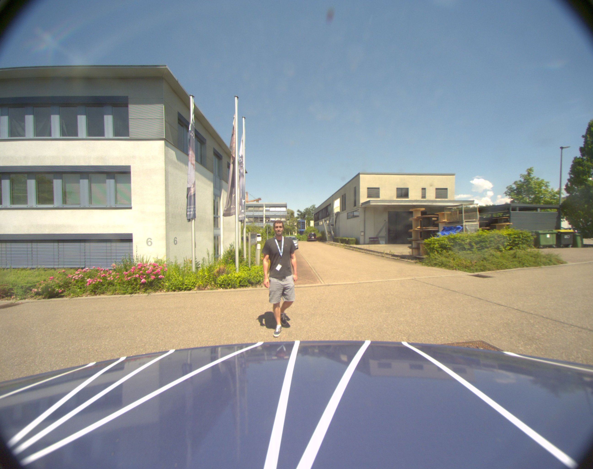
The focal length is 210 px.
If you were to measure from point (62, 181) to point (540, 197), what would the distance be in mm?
37592

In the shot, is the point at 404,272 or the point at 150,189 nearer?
the point at 404,272

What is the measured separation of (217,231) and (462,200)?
26867 millimetres

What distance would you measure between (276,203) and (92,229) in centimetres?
4943

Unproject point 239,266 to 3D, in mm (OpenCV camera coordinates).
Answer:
(-2093, 1066, 7481)

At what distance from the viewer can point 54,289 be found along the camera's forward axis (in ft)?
20.1

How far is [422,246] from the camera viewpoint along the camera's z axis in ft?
36.2

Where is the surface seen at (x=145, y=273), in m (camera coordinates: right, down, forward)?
(-4.68, 1.13, 6.42)

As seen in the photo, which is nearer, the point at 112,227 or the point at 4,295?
the point at 4,295

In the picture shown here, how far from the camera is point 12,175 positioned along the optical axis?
32.6ft

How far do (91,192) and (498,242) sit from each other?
813 inches

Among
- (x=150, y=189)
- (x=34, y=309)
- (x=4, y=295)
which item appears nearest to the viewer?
(x=34, y=309)

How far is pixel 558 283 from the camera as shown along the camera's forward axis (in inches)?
248

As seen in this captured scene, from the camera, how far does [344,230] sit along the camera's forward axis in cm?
3351

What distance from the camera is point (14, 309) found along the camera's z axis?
18.7ft

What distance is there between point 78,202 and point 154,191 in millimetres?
3708

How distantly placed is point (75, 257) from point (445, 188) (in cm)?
3495

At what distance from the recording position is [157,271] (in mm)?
6858

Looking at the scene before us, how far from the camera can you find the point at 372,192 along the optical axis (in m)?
26.4

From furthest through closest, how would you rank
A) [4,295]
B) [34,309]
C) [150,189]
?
[150,189] → [4,295] → [34,309]

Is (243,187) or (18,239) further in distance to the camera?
(18,239)

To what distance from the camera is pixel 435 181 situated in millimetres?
26722

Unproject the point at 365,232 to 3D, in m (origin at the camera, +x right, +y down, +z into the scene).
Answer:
(8.65, -0.56, 26.53)
